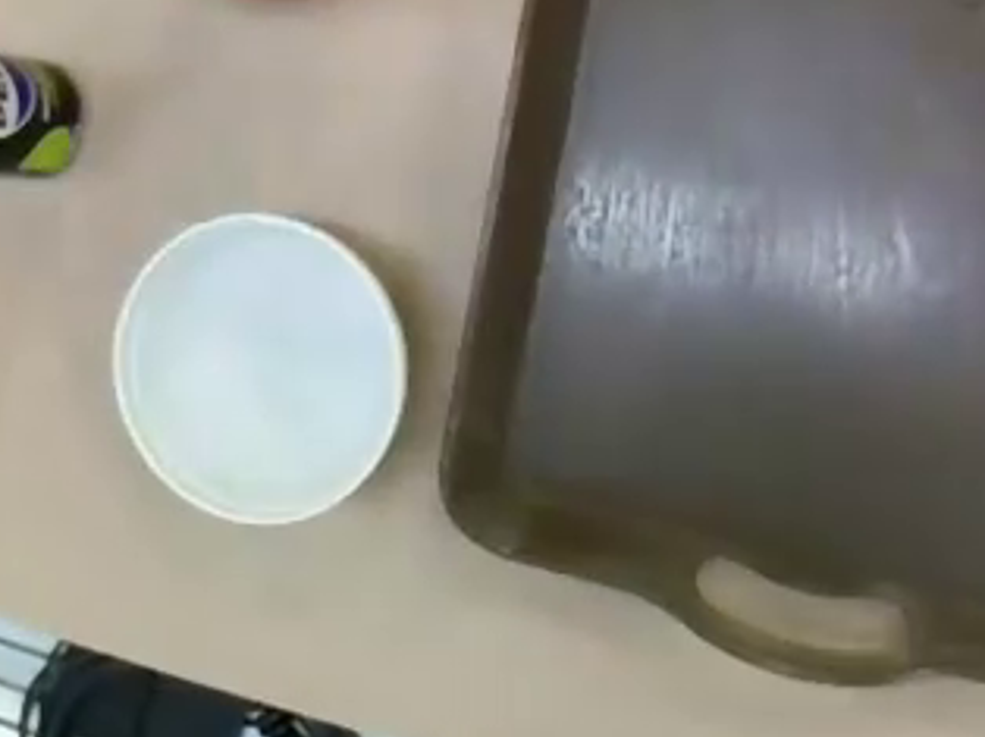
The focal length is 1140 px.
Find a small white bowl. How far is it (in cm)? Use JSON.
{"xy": [255, 334], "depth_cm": 44.8}
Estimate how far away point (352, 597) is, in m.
0.469
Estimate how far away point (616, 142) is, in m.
0.393
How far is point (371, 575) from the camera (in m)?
0.464
